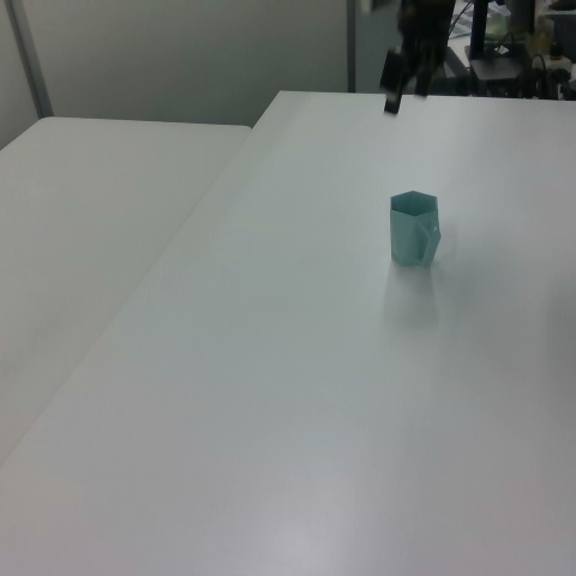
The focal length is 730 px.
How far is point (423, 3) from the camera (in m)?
1.053
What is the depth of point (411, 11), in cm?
103.0
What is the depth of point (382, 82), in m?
1.068
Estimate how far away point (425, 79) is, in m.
1.151
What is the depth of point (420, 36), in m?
1.041
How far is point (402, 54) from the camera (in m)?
1.033
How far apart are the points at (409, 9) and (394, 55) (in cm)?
6.6
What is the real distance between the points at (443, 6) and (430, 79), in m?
0.143
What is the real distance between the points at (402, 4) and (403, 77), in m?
0.101
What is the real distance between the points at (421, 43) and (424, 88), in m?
0.105
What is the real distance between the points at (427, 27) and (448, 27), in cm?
3.7
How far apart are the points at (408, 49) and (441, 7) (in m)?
0.070
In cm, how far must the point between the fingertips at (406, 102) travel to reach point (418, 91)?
4.4
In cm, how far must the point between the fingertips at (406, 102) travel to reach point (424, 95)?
4.4
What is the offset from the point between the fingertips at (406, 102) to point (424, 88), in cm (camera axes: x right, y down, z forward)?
3.2, -2.7, 1.7
